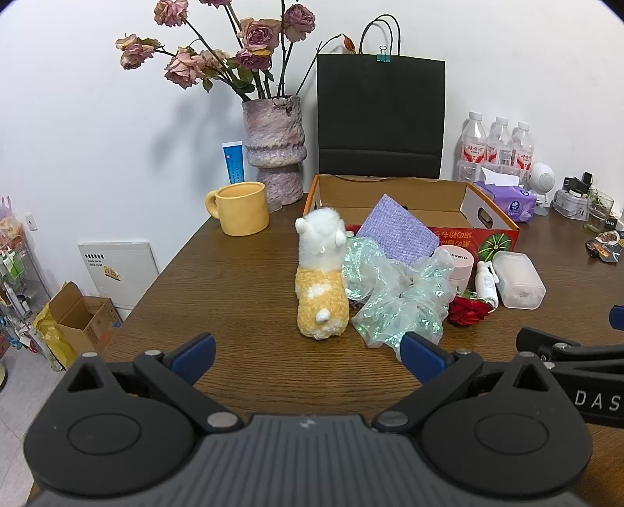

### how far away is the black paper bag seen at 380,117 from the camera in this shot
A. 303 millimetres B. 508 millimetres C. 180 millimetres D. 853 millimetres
B

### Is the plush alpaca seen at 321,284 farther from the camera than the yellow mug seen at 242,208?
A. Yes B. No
B

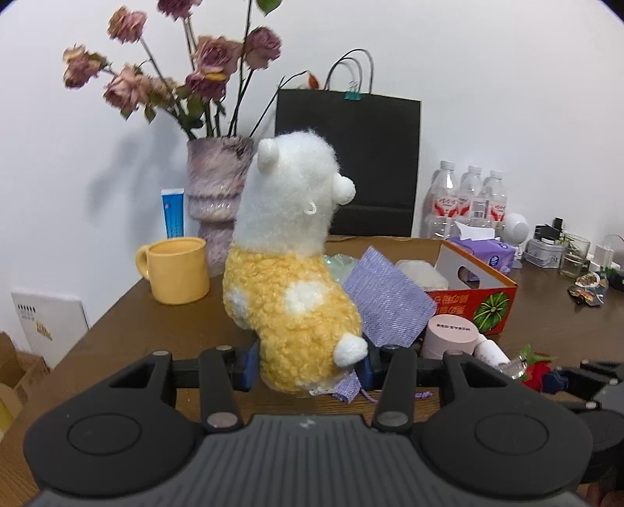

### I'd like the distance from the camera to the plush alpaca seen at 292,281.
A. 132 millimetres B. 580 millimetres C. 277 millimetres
A

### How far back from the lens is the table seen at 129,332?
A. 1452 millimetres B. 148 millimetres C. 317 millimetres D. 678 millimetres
C

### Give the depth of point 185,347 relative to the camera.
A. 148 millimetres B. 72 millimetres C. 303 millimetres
C

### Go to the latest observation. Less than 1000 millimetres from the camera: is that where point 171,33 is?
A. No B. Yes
B

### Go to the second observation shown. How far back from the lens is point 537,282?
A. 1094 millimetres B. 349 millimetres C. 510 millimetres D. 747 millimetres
C

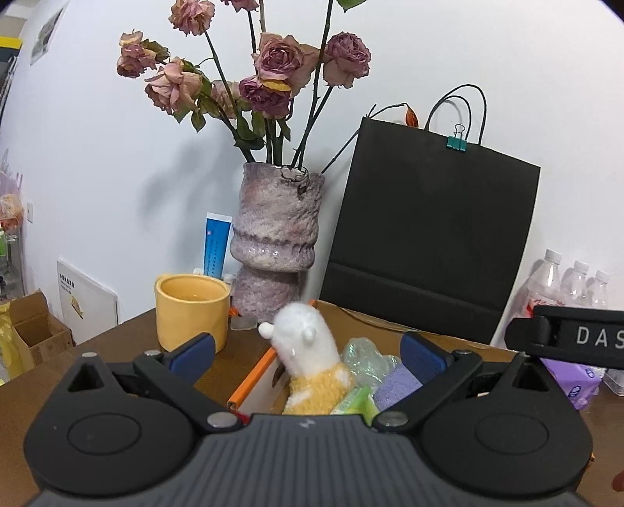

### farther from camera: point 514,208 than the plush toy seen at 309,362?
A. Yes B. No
A

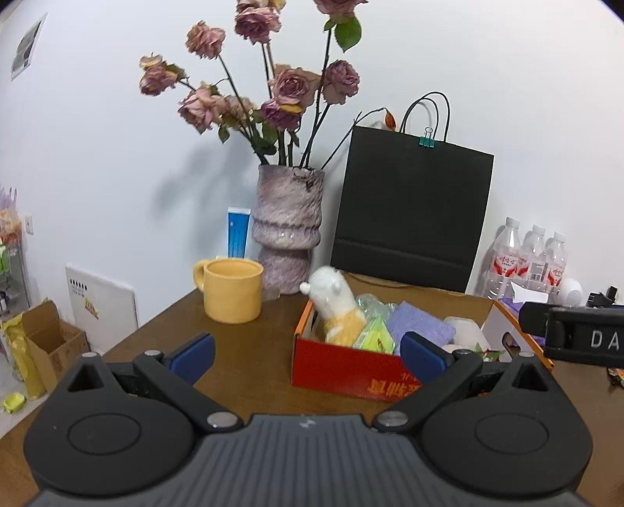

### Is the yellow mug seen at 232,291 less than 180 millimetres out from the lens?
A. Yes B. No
B

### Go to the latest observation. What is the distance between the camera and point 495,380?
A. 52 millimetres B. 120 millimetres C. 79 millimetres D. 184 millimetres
C

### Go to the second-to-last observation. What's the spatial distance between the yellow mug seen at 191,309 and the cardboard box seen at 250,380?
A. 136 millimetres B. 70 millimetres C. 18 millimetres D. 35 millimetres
A

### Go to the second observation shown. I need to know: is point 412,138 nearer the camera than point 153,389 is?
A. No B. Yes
A

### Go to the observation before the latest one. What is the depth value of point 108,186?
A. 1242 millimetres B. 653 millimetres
B

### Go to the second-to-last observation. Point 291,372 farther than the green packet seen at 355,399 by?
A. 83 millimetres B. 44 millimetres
B

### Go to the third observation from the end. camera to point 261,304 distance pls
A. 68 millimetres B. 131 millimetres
B

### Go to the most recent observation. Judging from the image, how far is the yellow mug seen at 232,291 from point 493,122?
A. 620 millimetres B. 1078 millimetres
A

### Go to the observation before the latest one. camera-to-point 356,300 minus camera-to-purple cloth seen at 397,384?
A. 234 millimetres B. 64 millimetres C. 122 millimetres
C

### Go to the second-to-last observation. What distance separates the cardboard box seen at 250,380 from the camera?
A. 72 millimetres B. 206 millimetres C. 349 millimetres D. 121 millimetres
B

